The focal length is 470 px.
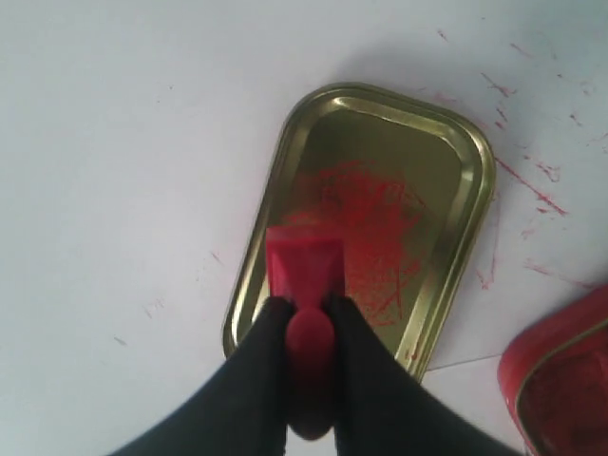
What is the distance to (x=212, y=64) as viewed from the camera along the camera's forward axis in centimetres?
19.0

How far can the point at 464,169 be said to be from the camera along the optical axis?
191 mm

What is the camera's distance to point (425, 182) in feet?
0.633

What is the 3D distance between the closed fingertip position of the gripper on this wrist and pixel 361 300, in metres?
0.087

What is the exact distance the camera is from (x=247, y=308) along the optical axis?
0.664 ft

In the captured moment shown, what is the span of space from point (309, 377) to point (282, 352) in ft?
0.036

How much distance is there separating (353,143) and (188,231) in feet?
0.260

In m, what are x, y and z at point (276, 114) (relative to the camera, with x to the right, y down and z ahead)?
(-0.010, -0.038, 0.191)

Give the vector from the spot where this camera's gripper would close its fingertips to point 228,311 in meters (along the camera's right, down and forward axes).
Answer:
(-0.034, 0.013, 0.083)

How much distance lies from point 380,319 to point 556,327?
2.75 inches

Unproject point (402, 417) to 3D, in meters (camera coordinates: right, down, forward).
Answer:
(0.014, 0.030, 0.068)

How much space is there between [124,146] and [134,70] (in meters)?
0.031

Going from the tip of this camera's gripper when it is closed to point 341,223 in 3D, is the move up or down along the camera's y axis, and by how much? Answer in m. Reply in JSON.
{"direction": "up", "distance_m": 0.025}

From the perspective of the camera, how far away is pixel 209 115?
0.632ft

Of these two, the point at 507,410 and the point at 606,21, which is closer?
the point at 606,21

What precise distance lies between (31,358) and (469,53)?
229mm

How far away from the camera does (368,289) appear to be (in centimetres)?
20.2

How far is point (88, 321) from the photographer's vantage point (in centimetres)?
20.9

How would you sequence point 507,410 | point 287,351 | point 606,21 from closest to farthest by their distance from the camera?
point 287,351 < point 606,21 < point 507,410

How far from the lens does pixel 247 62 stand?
0.620 feet

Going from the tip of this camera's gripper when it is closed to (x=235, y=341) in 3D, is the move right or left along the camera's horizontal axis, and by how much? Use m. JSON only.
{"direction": "left", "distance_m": 0.031}

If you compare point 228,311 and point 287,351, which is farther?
point 228,311

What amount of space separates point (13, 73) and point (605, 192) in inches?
9.72

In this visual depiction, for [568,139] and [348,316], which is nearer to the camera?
[348,316]

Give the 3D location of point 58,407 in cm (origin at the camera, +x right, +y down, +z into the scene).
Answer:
(-11.2, 9.2, 21.7)

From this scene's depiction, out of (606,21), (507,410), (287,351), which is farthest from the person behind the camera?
(507,410)

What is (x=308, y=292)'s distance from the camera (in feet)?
0.375
